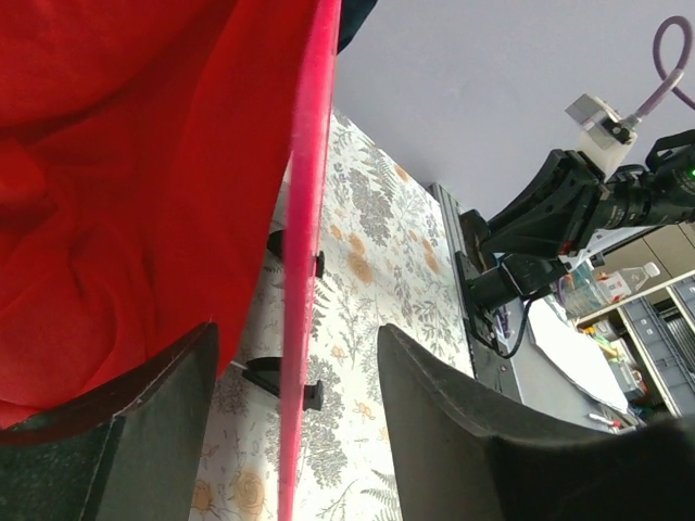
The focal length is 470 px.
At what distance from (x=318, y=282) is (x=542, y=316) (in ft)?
2.373

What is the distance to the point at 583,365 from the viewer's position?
106.7 centimetres

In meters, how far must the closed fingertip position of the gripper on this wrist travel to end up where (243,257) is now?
0.135

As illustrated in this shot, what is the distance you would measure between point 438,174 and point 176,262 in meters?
0.843

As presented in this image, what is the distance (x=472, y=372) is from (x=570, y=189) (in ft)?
1.034

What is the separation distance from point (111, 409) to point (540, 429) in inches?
2.63

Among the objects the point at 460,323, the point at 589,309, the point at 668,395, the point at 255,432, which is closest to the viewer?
the point at 255,432

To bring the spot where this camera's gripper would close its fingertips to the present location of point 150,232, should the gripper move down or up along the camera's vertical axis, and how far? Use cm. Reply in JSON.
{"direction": "up", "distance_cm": 3.7}

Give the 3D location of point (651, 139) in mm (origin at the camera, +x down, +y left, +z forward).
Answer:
(-242, -603, 986)

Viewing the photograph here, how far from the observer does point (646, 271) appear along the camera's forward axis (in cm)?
113.6

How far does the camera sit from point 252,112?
0.256 metres

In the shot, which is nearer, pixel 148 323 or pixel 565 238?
pixel 148 323

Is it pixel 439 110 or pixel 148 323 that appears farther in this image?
pixel 439 110

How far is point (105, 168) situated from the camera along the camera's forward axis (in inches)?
11.03

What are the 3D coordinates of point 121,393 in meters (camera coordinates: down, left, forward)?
(0.025, 0.042, 0.082)

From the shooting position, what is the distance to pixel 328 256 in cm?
56.6

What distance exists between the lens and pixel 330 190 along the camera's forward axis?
663mm

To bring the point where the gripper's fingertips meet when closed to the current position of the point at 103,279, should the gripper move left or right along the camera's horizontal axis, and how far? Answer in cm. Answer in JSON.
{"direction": "left", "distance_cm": 10.1}

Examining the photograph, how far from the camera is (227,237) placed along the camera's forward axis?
0.882 ft

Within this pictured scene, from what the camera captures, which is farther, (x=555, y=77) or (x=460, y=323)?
(x=555, y=77)

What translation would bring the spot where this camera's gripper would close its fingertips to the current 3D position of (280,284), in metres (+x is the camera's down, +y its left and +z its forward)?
(0.004, 0.052, 0.319)

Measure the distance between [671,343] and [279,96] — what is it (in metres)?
4.521

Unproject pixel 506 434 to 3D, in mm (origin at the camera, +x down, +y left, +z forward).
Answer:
(23, -21, 64)

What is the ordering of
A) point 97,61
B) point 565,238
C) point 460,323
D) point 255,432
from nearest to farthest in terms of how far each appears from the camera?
point 97,61, point 255,432, point 565,238, point 460,323

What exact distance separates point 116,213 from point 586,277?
118.0cm

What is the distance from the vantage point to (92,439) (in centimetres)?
5.8

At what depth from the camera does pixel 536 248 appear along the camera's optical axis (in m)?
0.526
